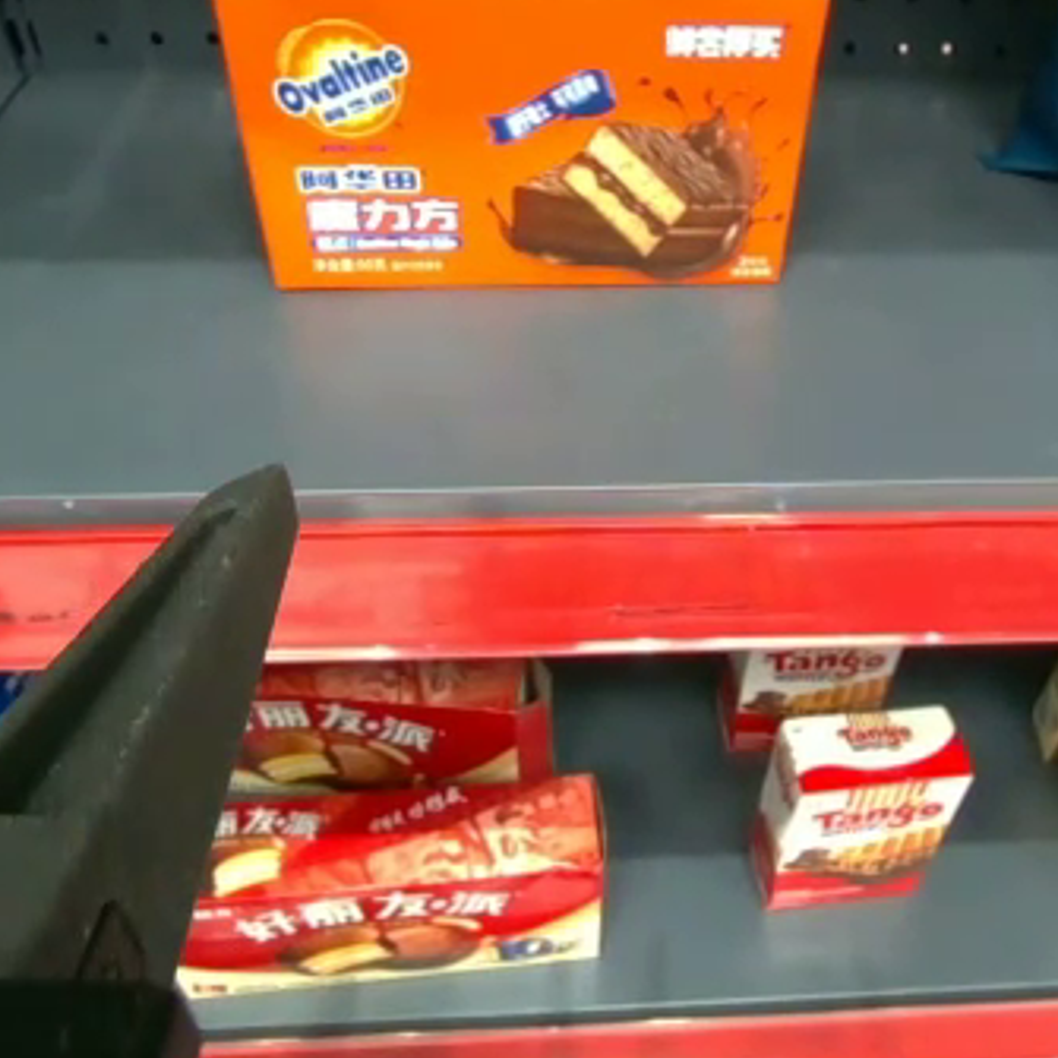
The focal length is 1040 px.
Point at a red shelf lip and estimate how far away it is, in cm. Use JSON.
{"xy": [547, 585], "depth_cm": 28.5}
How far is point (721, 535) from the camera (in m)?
0.28
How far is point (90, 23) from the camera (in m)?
0.43
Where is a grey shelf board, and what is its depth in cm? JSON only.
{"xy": [1012, 930], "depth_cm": 61.6}
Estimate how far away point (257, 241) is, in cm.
35.7
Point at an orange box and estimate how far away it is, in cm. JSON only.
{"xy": [519, 124], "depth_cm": 30.1}
